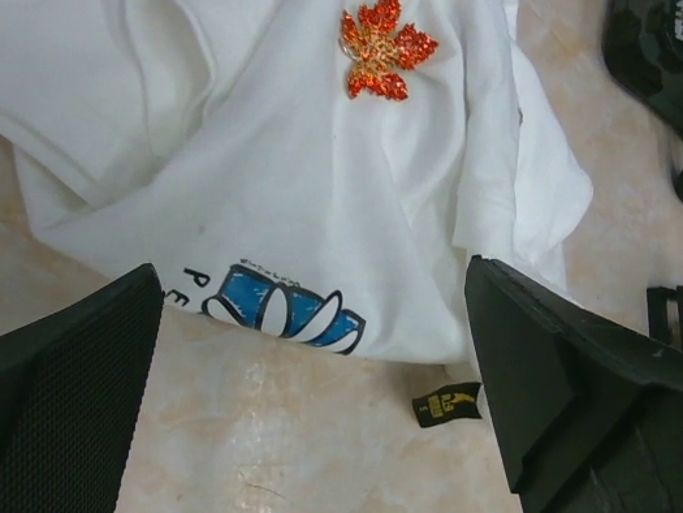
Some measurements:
Facing the lens head-on, would the black tag at <446, 405> be off to your left or right?
[a] right
[b] left
Answer: b
Suppose you tipped the photo onto its side so its top edge faced right. Which of the black tag at <446, 405> or the brooch would sit nearer the left edge?
[a] the black tag
[b] the brooch
Answer: a
If a curtain were drawn across the photo starting from the right edge, would the garment at <74, 8> be hidden before the centre is?
[a] yes
[b] no
Answer: b
In top-left-origin pixel coordinates, would checking whether the y of the black tag at <446, 405> is below the y of the brooch numerically return true?
[a] yes
[b] no
Answer: b
